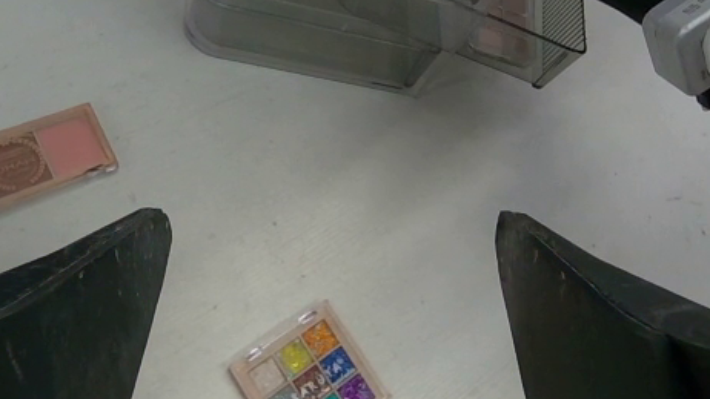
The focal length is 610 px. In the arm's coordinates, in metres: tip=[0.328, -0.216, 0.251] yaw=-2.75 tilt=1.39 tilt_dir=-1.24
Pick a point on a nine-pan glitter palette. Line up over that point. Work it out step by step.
Nine-pan glitter palette: pixel (311, 382)
Going straight down, the gripper lands at: (217, 370)
Offset right in the image: about 0.055 m
Offset up in the image: about -0.004 m
Image right, in the arm's axes = (cos(yaw), sin(yaw)) = (cos(-2.75), sin(-2.75)) = (-0.924, -0.382)
Image up, in the arm's axes = (-sin(yaw), cos(yaw)) = (0.382, -0.924)
Move = offset right * image right + offset up * image up = 0.055 * (-0.924, -0.382) + (-0.004) * (0.382, -0.924) = (-0.052, -0.017) m
Target = tip + move = (0.328, -0.216) + (-0.052, -0.017) = (0.276, -0.233) m
Distance to move = sqrt((-0.052)^2 + (-0.017)^2) = 0.055 m
Lined up to begin with (within 0.02 m)? 0.055 >= 0.02, so no
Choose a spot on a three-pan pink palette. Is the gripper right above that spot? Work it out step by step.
Three-pan pink palette: pixel (9, 168)
Going straight down, the gripper lands at: (217, 370)
Offset right in the image: about -0.132 m
Offset up in the image: about 0.104 m
Image right, in the arm's axes = (cos(yaw), sin(yaw)) = (cos(-2.75), sin(-2.75)) = (-0.924, -0.382)
Image up, in the arm's axes = (-sin(yaw), cos(yaw)) = (0.382, -0.924)
Move = offset right * image right + offset up * image up = -0.132 * (-0.924, -0.382) + 0.104 * (0.382, -0.924) = (0.162, -0.046) m
Target = tip + move = (0.328, -0.216) + (0.162, -0.046) = (0.490, -0.262) m
Distance to move = sqrt(0.162^2 + (-0.046)^2) = 0.168 m
Lined up (within 0.02 m)? 0.168 >= 0.02, so no
